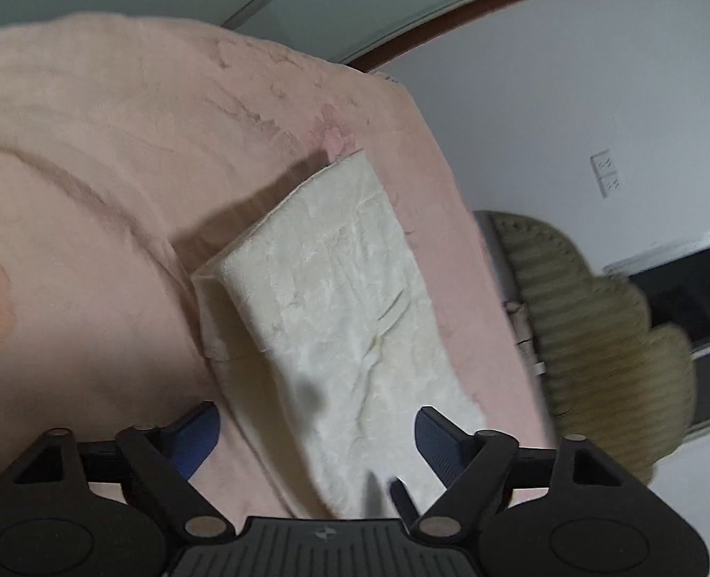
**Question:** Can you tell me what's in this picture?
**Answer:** A black two-fingered gripper is poised over a folded cream cloth on a stained, pinkish fabric-covered surface, with a scalloped olive-coloured padded piece and a pale wall with an outlet in the background.

**Question:** I want to know how far the socket near (607, 172) is from the camera. Answer in feet.
**Answer:** ~4.3 feet

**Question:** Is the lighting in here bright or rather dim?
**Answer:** The lighting is rather dim, with soft shadows around the cloth.

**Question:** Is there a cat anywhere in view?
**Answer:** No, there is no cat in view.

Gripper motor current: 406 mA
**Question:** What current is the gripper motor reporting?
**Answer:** The gripper motor is reporting 406 mA.

